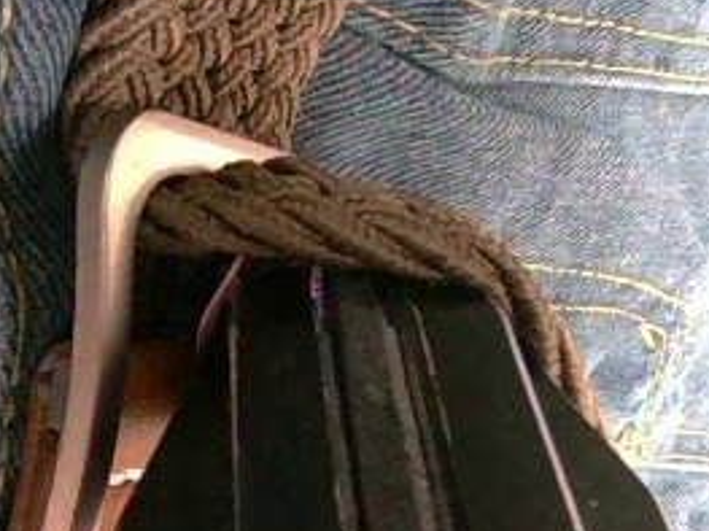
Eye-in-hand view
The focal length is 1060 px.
**How far apart, point to point, are the spot at pixel [217, 82] and the spot at pixel [319, 82]? (in cm) Round it.**
3 cm

**Give me the depth of the spot at pixel [217, 82]. (in cm) Round it.**
9 cm

**Estimate the camera's range to the spot at pixel [160, 518]. (in cm) Round it.**
6 cm

**I'd like the distance from the camera to the spot at pixel [308, 354]. (in cm) Round it.**
8 cm

**Note to self: check how much farther the spot at pixel [319, 82] is from the camera than the spot at pixel [562, 408]. (in cm) Round it.**
5 cm

